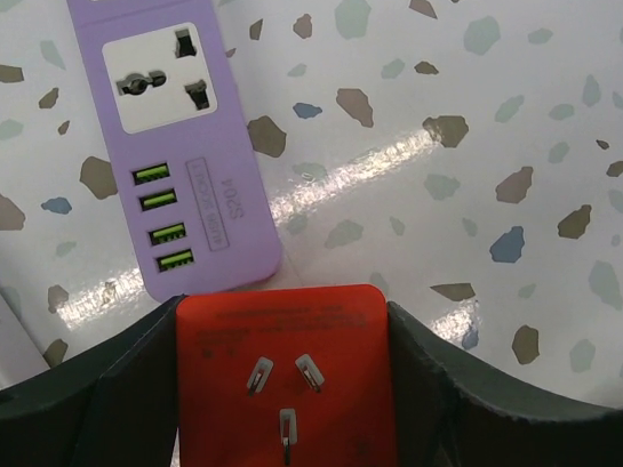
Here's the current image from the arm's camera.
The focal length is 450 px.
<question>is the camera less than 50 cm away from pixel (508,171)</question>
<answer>yep</answer>
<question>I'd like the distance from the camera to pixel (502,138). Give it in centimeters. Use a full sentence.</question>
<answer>Looking through the camera, pixel (502,138) is about 19.4 cm away.</answer>
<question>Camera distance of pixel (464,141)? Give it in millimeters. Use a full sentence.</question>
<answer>From the viewpoint of this photo, pixel (464,141) is 193 mm away.</answer>
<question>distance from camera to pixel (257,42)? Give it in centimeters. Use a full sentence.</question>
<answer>From the viewpoint of this photo, pixel (257,42) is 19.2 cm away.</answer>
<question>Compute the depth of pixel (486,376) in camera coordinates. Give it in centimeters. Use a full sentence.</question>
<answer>The z-distance from the camera to pixel (486,376) is 8.3 cm.</answer>
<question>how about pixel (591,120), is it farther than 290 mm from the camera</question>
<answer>nope</answer>
